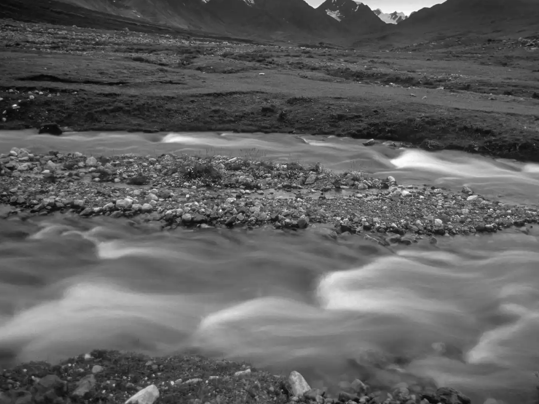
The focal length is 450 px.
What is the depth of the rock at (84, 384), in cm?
565.2
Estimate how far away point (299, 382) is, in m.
6.23
